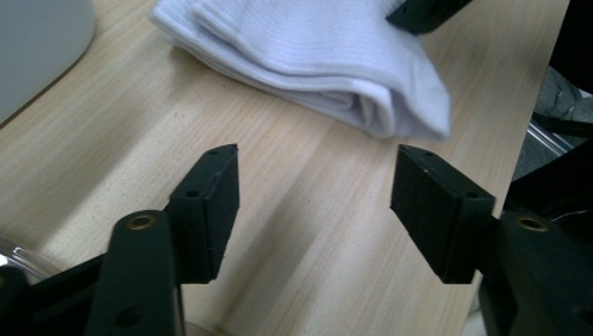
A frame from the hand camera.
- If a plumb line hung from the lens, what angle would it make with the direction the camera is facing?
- Approx. 23 degrees
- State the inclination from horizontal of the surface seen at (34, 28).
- Approx. 85 degrees
